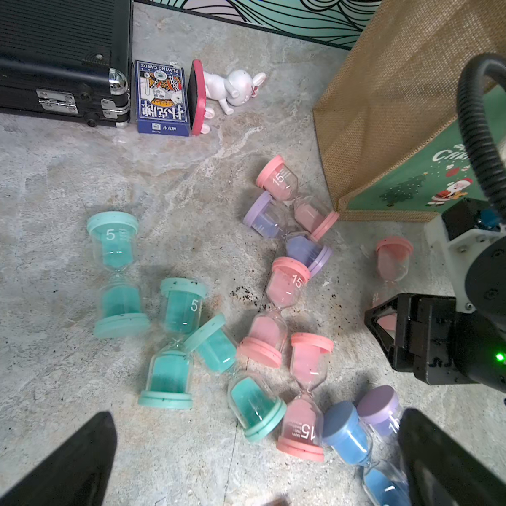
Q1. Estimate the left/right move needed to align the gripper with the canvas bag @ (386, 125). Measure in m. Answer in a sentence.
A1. To be in line with the canvas bag @ (386, 125), the fingertips should slide 0.141 m to the right.

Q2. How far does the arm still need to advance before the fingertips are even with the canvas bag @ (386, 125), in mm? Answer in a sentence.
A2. Measured along the approach axis, the fingertips are short of the canvas bag @ (386, 125) by 270 mm.

